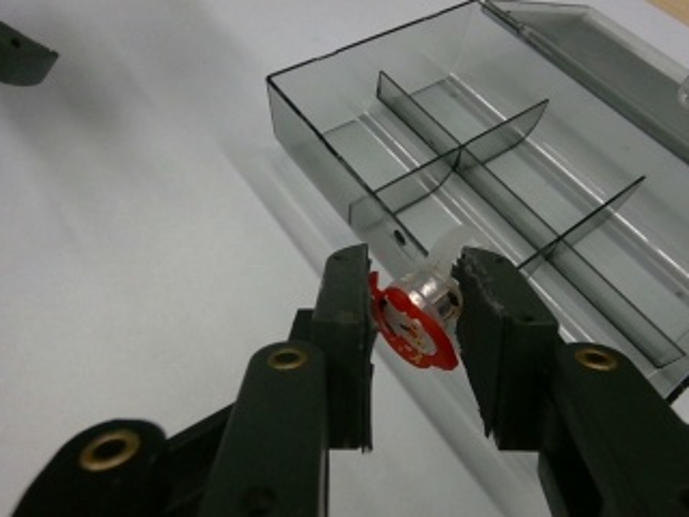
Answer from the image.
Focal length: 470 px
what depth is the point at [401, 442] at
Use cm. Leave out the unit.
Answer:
16.5
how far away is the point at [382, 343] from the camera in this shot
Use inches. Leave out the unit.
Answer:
7.2
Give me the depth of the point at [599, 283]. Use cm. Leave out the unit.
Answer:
17.6
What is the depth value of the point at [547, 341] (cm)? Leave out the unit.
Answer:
7.2
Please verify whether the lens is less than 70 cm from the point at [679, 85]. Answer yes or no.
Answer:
yes
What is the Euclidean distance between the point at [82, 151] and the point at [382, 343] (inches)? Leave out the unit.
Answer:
6.6
